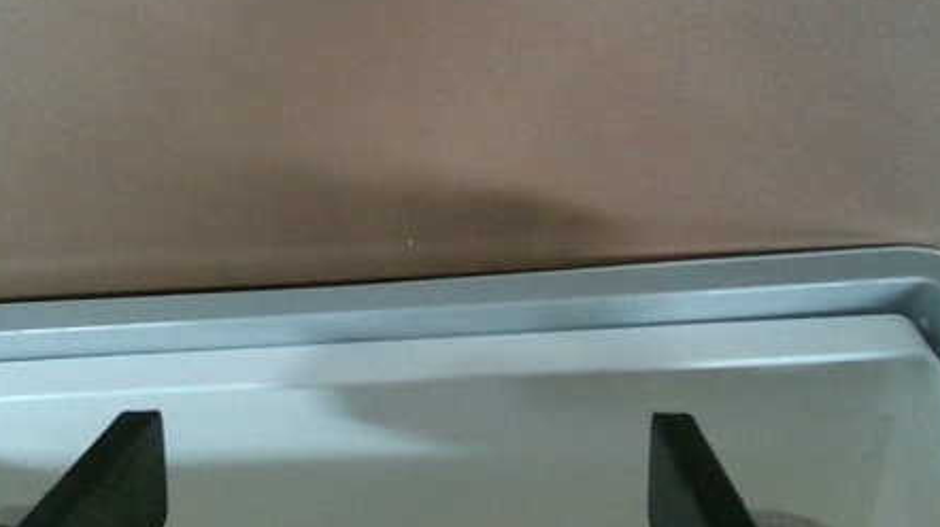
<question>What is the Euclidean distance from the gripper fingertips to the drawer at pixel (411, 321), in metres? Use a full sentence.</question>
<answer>Measured from the fingertips, the drawer at pixel (411, 321) is 0.029 m away.</answer>
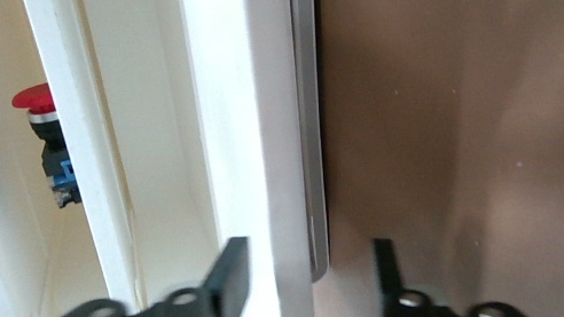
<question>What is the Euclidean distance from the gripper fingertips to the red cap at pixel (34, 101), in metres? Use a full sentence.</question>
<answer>Measured from the fingertips, the red cap at pixel (34, 101) is 0.215 m away.</answer>
